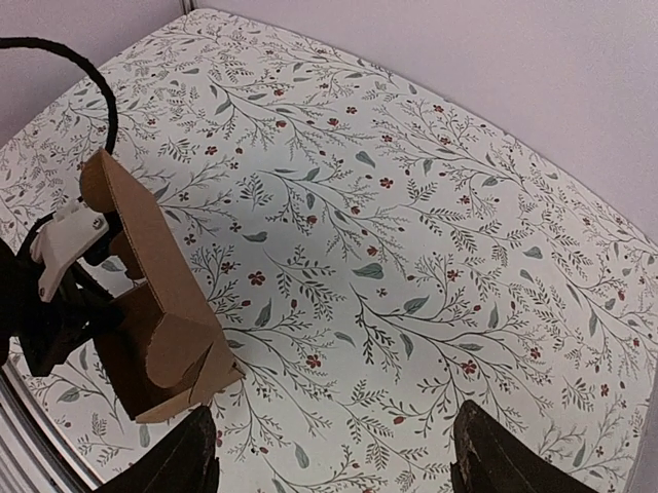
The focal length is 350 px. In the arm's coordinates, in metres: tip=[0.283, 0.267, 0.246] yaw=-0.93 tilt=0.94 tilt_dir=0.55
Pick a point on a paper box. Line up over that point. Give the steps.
Paper box: at (168, 358)
Going straight down, the gripper lands at: (303, 421)
Offset right in the image ≈ -0.082 m
Offset up in the image ≈ 0.030 m
Image right, in the arm's axes = (cos(yaw), sin(yaw)) = (cos(-0.93), sin(-0.93)) = (0.598, -0.802)
Image up, in the arm's axes = (-sin(yaw), cos(yaw)) = (0.802, 0.598)
Move = offset right * image right + offset up * image up = -0.082 * (0.598, -0.802) + 0.030 * (0.802, 0.598) = (-0.025, 0.084) m
New position = tip + move = (0.283, 0.267) + (-0.025, 0.084) = (0.258, 0.351) m
Length of the move = sqrt((-0.025)^2 + 0.084^2) = 0.088 m
Already lined up (within 0.02 m)? 0.088 >= 0.02, so no
